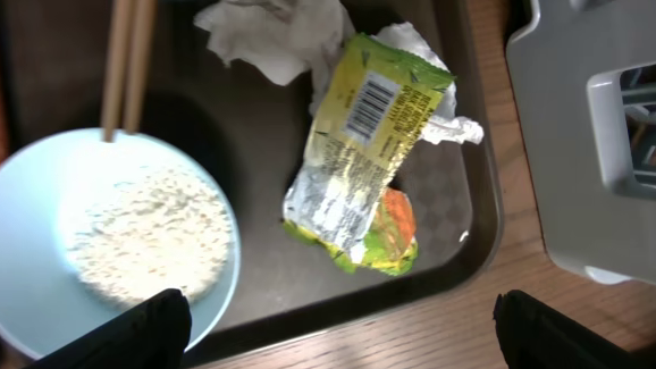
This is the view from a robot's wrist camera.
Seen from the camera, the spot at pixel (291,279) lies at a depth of 0.24 meters.
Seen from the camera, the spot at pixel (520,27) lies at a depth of 0.24 meters.
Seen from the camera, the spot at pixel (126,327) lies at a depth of 0.07 meters.
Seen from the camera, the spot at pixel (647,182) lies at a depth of 0.19 meters.
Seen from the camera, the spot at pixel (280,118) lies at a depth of 0.22 meters.
